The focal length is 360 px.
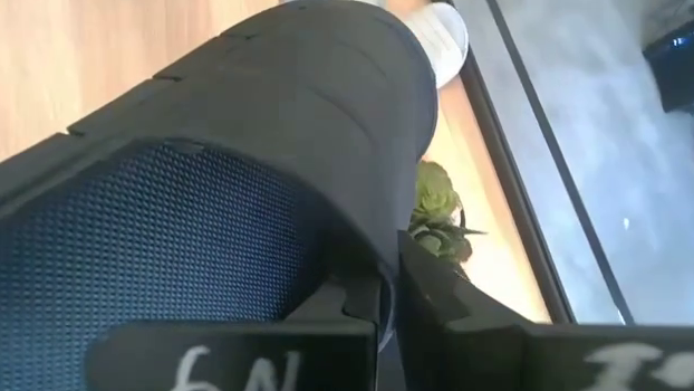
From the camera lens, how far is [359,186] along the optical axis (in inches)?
3.55

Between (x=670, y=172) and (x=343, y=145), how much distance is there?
274.7 centimetres

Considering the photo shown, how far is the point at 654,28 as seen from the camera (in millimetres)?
2439

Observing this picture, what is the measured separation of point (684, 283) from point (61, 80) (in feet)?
8.560

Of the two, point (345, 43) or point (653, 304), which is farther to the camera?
point (653, 304)

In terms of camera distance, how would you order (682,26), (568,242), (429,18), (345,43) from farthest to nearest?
(682,26) > (568,242) > (429,18) > (345,43)

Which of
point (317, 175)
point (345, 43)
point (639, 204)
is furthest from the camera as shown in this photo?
point (639, 204)

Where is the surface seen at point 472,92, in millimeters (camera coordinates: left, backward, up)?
(-181, -522, 148)

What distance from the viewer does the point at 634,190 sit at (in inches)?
76.32

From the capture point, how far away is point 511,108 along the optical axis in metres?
1.781

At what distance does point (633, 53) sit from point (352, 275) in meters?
3.009

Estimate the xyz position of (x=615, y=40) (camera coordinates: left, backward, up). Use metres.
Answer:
(-1.687, -2.249, 0.971)

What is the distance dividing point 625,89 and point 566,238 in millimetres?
1155

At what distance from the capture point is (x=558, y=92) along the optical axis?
1.938 metres

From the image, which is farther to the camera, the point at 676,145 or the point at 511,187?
the point at 676,145

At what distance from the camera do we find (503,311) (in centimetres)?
6.2

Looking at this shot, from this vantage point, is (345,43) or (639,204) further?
(639,204)

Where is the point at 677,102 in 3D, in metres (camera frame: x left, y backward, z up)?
(-2.021, -2.182, 0.569)

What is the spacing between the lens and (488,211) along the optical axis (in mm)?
485

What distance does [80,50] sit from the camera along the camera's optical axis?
22.6cm

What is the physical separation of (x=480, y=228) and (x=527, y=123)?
5.109 ft

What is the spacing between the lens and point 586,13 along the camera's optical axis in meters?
2.218

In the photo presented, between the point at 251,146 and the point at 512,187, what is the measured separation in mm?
486
